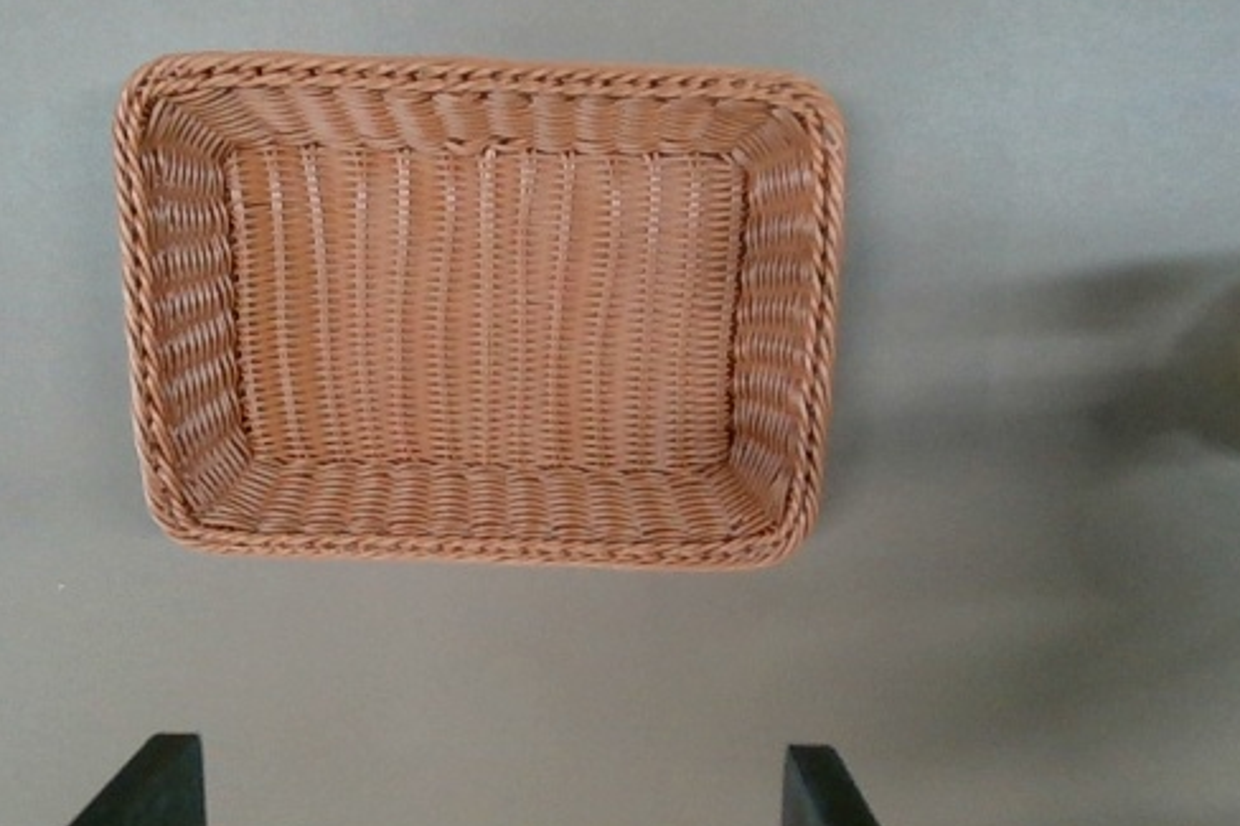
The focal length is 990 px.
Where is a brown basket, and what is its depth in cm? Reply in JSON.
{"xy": [461, 306], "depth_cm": 53.4}
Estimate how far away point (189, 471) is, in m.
0.513
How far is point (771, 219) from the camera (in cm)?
50.6
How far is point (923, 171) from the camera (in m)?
0.523
